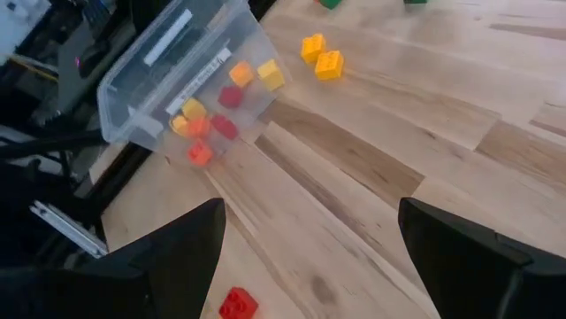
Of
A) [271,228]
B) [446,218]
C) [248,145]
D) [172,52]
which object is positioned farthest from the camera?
[172,52]

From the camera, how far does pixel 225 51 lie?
13.50 inches

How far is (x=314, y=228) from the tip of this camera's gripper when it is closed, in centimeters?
22.1

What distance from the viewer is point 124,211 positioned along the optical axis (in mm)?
545

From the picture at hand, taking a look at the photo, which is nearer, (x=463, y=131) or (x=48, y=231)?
(x=463, y=131)

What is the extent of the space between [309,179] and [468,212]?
0.17m

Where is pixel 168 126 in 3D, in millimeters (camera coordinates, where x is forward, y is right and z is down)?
(370, -154, -43)

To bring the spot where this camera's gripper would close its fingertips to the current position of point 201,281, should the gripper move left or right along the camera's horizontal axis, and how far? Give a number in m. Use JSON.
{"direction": "left", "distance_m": 0.036}

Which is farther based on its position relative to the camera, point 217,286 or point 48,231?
point 48,231

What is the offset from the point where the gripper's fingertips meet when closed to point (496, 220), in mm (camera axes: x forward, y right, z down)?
(128, 163, 32)

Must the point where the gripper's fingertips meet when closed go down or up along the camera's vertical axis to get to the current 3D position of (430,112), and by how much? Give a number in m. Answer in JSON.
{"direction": "up", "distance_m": 0.070}

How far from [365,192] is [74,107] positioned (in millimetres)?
885

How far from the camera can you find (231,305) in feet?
1.03

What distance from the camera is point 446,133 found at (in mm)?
289

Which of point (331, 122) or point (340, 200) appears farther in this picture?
point (331, 122)

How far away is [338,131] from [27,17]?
3.27 metres

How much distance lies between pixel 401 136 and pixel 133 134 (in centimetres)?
31.5

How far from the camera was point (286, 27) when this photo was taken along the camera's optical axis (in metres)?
0.52

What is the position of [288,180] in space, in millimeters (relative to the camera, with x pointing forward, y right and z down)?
(369, 1, 26)

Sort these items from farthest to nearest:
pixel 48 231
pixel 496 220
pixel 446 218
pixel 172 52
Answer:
1. pixel 48 231
2. pixel 172 52
3. pixel 496 220
4. pixel 446 218

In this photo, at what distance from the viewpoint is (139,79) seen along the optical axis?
47.1 cm

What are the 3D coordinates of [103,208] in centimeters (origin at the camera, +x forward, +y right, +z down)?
(57.5, -37.2, 9.9)

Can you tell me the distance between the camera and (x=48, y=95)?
3.30 metres

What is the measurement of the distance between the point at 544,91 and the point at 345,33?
0.855 feet

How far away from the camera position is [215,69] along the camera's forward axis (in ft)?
1.15

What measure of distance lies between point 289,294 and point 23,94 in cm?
420.4

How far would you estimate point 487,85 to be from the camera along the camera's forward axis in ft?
0.95
